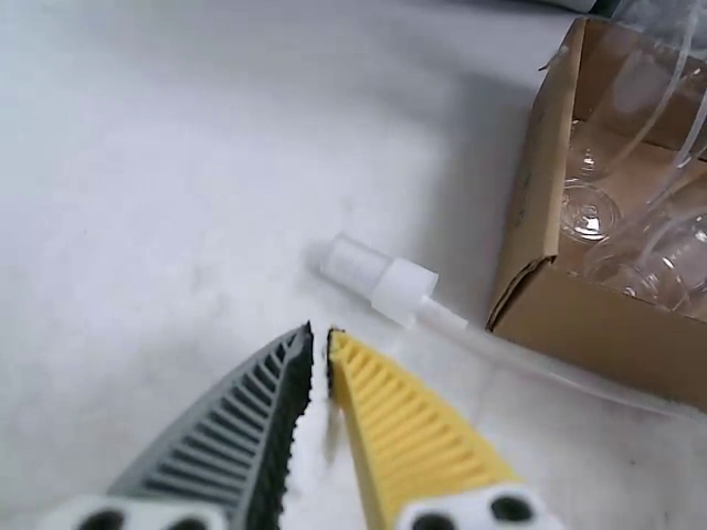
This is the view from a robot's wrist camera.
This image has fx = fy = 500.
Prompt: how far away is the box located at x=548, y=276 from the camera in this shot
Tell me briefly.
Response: Roughly 162 millimeters from the viewpoint.

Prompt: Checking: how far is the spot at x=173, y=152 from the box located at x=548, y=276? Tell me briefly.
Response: I'd say 178 millimeters.

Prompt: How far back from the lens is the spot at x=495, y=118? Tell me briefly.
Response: I'd estimate 288 millimeters.

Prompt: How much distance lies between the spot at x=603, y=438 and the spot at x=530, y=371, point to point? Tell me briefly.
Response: About 33 millimeters, straight-line.

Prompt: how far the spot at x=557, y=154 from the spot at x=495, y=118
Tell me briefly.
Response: 104 millimeters

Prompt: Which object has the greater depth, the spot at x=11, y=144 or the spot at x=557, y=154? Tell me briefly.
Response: The spot at x=11, y=144 is the farther one.

